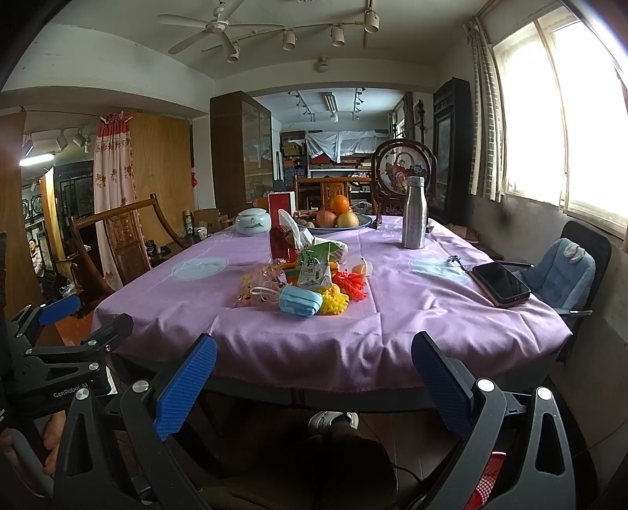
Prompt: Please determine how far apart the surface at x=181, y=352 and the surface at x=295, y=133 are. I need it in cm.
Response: 552.8 centimetres

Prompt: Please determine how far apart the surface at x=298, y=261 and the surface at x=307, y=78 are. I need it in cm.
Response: 270.7 centimetres

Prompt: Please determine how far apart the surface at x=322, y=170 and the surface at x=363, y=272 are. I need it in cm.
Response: 503.2 centimetres

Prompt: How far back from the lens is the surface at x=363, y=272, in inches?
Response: 18.4 inches

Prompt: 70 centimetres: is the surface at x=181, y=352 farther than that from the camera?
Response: No

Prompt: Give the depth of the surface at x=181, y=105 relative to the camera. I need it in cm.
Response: 172.5 centimetres

